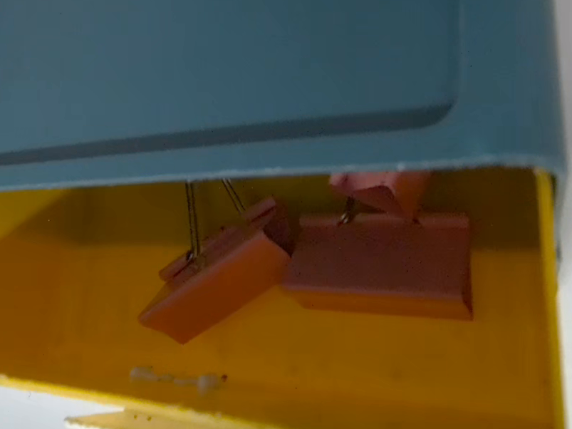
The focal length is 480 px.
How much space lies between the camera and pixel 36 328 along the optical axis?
0.191 metres

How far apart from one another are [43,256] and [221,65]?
132mm

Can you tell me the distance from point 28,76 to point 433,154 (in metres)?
0.116

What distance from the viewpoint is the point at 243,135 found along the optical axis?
92 millimetres

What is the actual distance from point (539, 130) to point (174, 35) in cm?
8.1

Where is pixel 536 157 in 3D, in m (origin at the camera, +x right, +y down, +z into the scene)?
(0.036, -0.008, 0.066)

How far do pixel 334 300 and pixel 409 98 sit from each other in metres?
0.081

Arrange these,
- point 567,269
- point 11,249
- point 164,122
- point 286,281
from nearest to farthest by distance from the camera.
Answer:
point 164,122 → point 286,281 → point 11,249 → point 567,269

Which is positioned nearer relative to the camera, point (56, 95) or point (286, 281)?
point (56, 95)

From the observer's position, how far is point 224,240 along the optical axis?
16.6cm

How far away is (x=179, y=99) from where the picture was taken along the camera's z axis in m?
0.104

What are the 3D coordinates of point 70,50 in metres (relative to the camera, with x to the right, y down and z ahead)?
(-0.057, -0.041, 0.128)

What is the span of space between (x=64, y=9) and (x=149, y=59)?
43 millimetres

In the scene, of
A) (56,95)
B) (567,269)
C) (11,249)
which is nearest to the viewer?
(56,95)

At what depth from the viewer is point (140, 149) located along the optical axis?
0.344 ft

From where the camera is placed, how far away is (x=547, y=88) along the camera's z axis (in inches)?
2.74

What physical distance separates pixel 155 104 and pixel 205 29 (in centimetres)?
1.9

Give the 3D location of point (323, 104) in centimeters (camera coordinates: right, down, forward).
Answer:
(0.7, -1.9, 8.5)

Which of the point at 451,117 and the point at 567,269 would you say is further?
the point at 567,269

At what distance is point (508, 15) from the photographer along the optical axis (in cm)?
7.3

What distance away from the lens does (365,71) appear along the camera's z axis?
3.27 inches

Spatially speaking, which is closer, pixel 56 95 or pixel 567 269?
pixel 56 95

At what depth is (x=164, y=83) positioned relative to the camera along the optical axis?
0.108 metres
